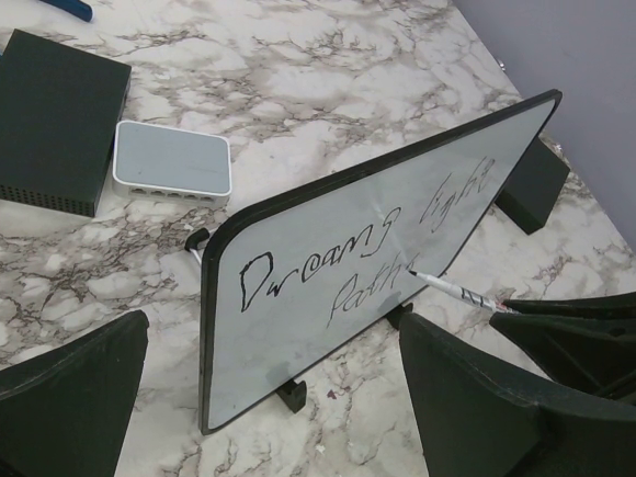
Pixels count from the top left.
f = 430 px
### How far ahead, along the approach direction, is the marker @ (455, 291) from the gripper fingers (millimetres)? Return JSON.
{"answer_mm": 122}

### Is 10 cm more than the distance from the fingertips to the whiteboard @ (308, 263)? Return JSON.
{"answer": true}

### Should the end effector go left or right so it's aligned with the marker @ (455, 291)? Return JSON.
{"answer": "right"}

